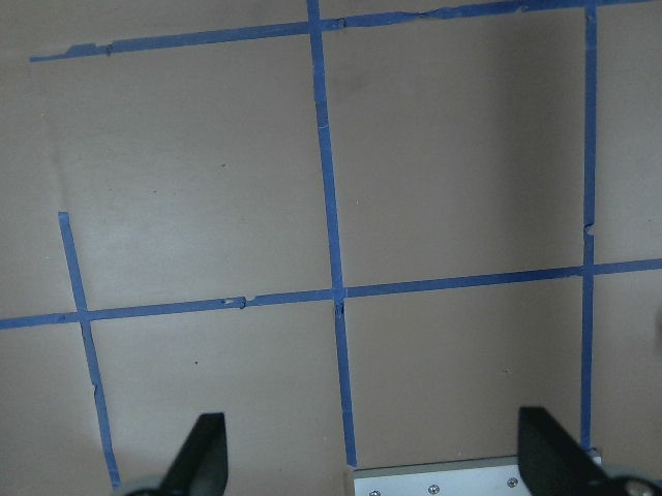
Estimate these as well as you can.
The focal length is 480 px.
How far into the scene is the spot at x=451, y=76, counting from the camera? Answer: Measured from the camera, the spot at x=451, y=76 is 42.2 cm away.
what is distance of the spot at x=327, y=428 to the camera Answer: The image puts the spot at x=327, y=428 at a depth of 49.0 cm.
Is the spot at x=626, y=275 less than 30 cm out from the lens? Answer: no
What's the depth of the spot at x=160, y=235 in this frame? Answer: The scene depth at the spot at x=160, y=235 is 44.9 cm.
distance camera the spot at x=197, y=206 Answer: Measured from the camera, the spot at x=197, y=206 is 44.4 cm away.
